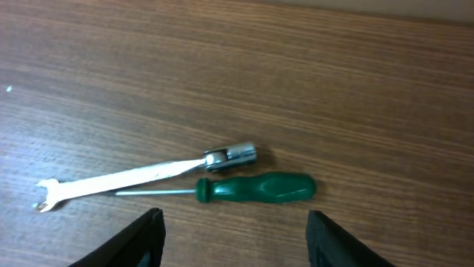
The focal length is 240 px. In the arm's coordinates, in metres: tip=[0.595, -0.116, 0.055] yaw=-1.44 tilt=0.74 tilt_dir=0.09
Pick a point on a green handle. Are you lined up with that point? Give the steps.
Green handle: pixel (272, 188)
Going straight down, the gripper lands at: (230, 216)
Gap right in the image: about 0.026 m
Gap up in the image: about 0.018 m
Image right, in the arm's axes = (cos(yaw), sin(yaw)) = (cos(-1.44), sin(-1.44)) = (0.130, -0.991)
Image up, in the arm's axes = (-sin(yaw), cos(yaw)) = (0.991, 0.130)
Move = gap right * image right + gap up * image up = 0.026 * (0.130, -0.991) + 0.018 * (0.991, 0.130) = (0.021, -0.023) m
Target = tip + move = (0.595, -0.116) + (0.021, -0.023) = (0.616, -0.139) m
Length of the move = sqrt(0.021^2 + (-0.023)^2) = 0.031 m
Lined up (within 0.02 m)? 0.031 >= 0.02, so no
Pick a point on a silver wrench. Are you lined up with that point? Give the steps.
Silver wrench: pixel (227, 156)
Going straight down, the gripper lands at: (230, 216)
Gap right in the image: about -0.002 m
Gap up in the image: about 0.037 m
Image right, in the arm's axes = (cos(yaw), sin(yaw)) = (cos(-1.44), sin(-1.44)) = (0.130, -0.991)
Image up, in the arm's axes = (-sin(yaw), cos(yaw)) = (0.991, 0.130)
Move = gap right * image right + gap up * image up = -0.002 * (0.130, -0.991) + 0.037 * (0.991, 0.130) = (0.036, 0.007) m
Target = tip + move = (0.595, -0.116) + (0.036, 0.007) = (0.631, -0.109) m
Length of the move = sqrt(0.036^2 + 0.007^2) = 0.037 m
Lined up (within 0.02 m)? 0.037 >= 0.02, so no
